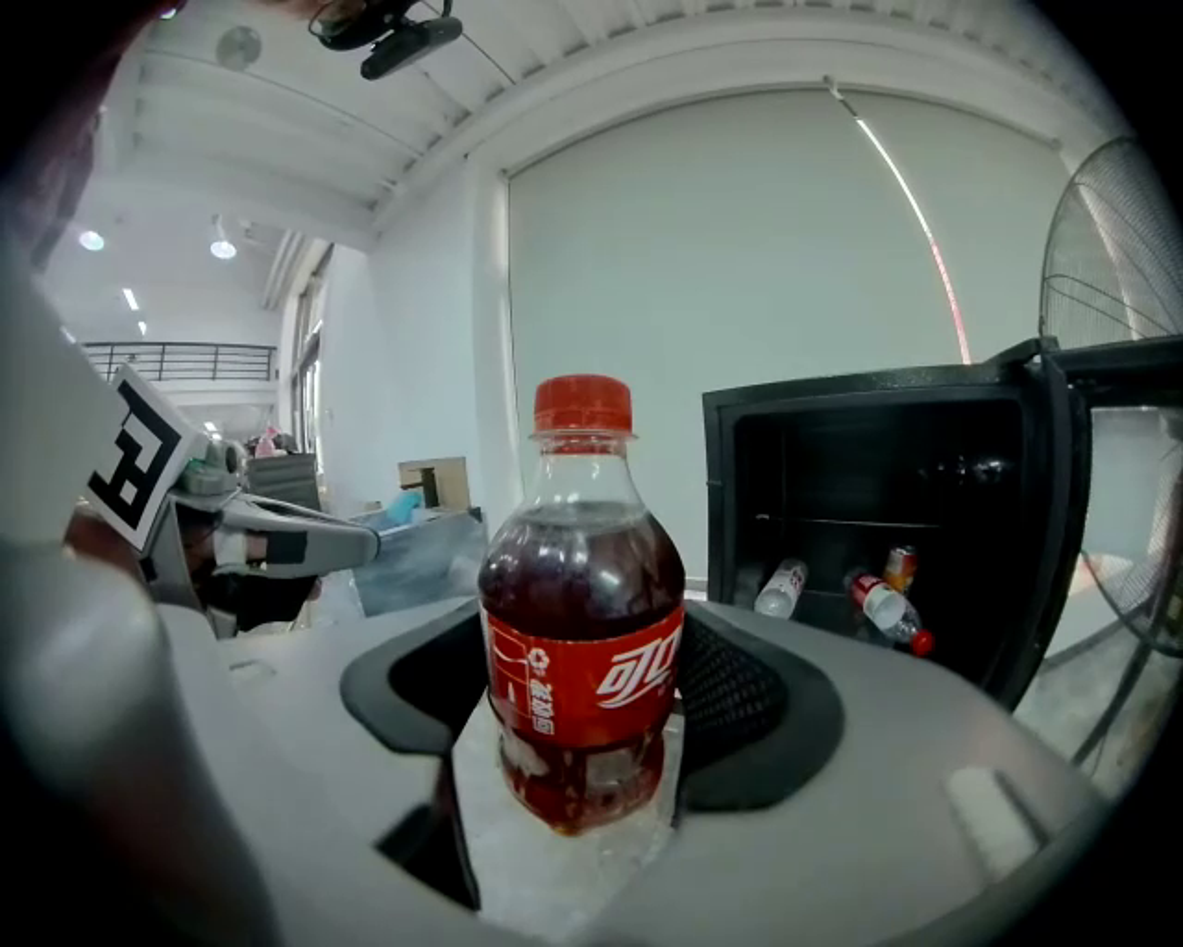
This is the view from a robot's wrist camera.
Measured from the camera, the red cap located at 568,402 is 0.085 m away.
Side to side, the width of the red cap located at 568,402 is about 0.017 m.
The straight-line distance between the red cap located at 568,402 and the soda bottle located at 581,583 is 0.053 m.
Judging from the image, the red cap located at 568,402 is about 0.031 m long.
